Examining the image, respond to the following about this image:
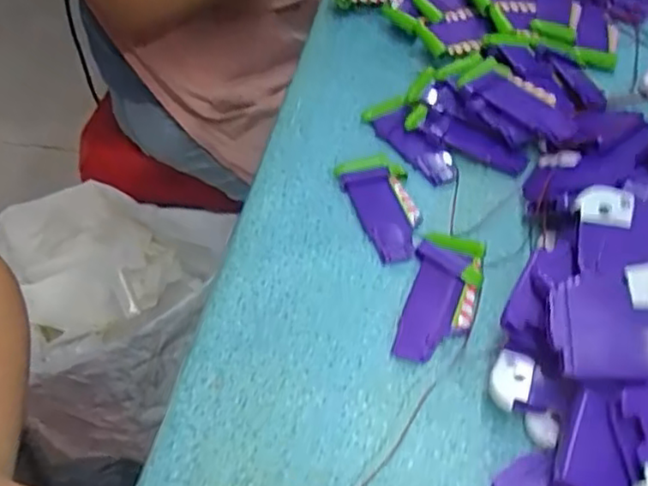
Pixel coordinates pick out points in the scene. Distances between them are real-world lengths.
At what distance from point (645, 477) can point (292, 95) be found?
0.377 metres

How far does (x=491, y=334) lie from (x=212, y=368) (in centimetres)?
15.5

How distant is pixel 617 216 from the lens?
336 mm

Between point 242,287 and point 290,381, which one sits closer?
point 290,381

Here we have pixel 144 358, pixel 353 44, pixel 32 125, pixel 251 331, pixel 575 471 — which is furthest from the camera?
pixel 32 125

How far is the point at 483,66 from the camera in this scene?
0.475 m

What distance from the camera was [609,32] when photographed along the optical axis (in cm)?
53.7

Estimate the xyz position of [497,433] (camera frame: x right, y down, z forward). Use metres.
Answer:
(0.086, 0.095, 0.334)

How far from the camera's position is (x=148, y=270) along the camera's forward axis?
0.887 m

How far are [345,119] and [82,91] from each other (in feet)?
4.773

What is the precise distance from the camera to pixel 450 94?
0.476 metres

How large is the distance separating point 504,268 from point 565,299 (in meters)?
0.093

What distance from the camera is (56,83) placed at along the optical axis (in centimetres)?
179.2

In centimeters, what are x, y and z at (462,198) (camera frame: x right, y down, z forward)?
(9.3, -3.0, 45.1)

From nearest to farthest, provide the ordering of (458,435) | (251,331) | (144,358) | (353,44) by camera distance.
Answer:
(458,435) → (251,331) → (353,44) → (144,358)

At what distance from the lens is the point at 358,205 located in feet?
1.441

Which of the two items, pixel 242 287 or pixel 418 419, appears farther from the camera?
pixel 242 287

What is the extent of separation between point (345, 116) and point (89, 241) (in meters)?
0.550

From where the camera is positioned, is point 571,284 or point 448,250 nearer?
point 571,284

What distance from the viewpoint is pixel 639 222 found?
332 mm

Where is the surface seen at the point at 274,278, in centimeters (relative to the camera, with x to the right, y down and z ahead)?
(-3.0, 2.2, 40.8)

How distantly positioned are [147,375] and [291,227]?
15.61 inches

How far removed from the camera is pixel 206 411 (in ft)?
1.150
